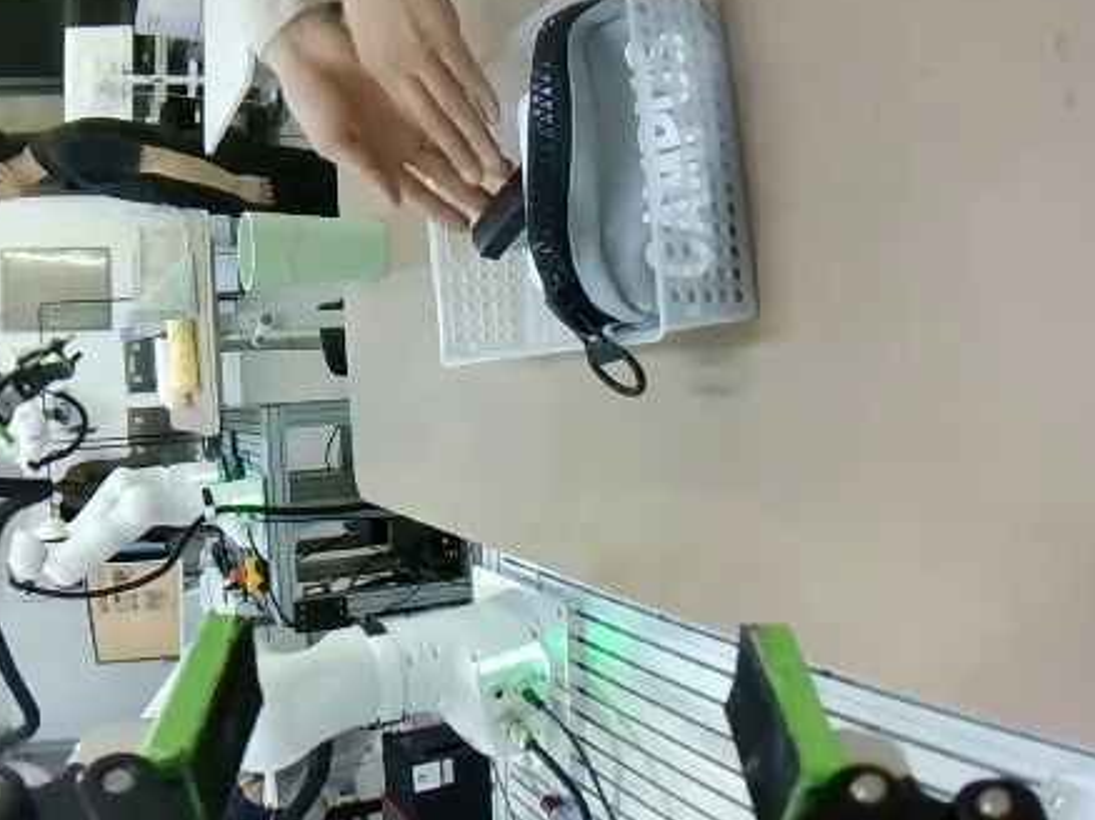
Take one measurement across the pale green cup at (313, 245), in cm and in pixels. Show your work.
True size ≈ 6.7 cm
Edges: (313, 218), (313, 283)
Size in the image = 283 − 218 = 65 px
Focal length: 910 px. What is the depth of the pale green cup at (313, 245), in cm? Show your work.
Distance = focal length × true size ÷ size in the image = 910 × 6.7 ÷ 65 = 93.8 cm
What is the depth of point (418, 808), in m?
1.10
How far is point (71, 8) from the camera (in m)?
4.09
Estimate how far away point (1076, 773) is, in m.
0.32
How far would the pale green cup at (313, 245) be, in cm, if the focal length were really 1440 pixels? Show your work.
Distance = focal length × true size ÷ size in the image = 1440 × 6.7 ÷ 65 = 148.4 cm
